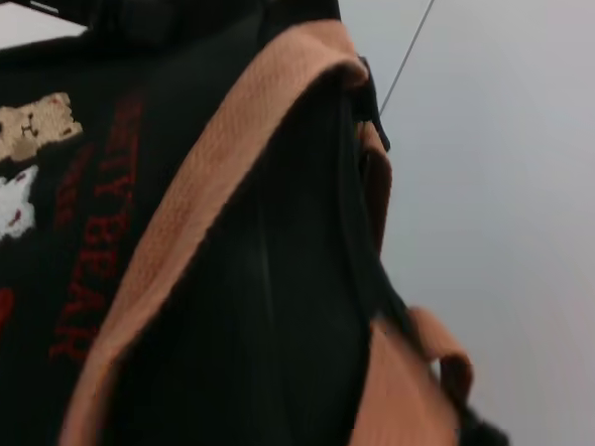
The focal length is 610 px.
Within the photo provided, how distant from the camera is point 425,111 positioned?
2.108ft

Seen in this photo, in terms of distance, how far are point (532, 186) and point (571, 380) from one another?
17.3cm

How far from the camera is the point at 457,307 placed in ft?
1.855

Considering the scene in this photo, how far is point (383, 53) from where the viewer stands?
689mm

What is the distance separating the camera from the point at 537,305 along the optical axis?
534 mm

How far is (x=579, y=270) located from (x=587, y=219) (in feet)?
0.149

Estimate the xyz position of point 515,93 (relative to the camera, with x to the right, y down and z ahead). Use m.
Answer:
(0.213, -0.127, 0.601)

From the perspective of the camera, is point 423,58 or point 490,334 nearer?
point 490,334

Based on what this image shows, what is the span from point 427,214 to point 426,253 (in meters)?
0.039

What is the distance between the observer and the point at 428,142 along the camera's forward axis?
0.630m

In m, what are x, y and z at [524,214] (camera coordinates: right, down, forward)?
(0.208, -0.007, 0.562)

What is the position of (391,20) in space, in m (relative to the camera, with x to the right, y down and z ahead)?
(0.107, -0.230, 0.697)

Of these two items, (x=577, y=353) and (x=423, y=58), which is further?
(x=423, y=58)

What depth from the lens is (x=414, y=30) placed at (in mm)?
677

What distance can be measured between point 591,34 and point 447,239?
0.235 metres

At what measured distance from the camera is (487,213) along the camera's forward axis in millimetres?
579

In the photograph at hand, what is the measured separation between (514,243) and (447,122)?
0.146m

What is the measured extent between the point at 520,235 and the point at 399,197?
0.125 meters

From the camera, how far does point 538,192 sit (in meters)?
0.562

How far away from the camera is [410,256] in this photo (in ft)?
1.975
